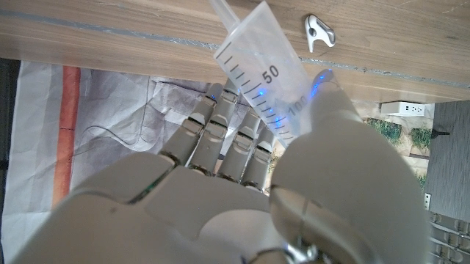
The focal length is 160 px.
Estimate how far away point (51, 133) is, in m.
0.469
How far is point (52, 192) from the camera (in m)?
0.473
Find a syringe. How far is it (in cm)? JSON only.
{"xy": [265, 83], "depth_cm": 10.7}
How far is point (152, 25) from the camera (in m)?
0.249
